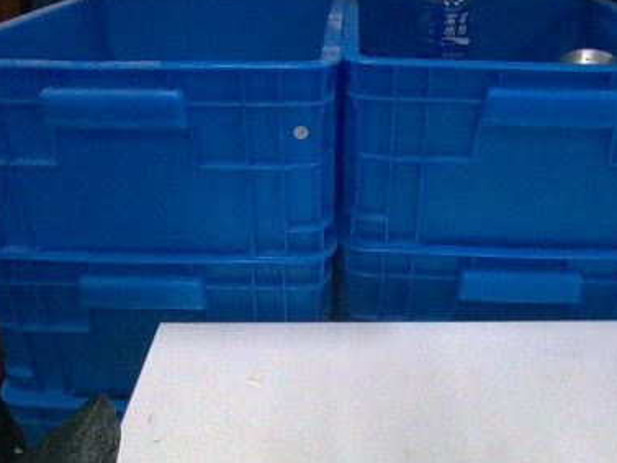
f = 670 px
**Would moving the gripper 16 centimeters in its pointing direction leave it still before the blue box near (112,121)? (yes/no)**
yes

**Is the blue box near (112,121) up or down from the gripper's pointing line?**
down

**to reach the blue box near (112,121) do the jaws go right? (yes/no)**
no

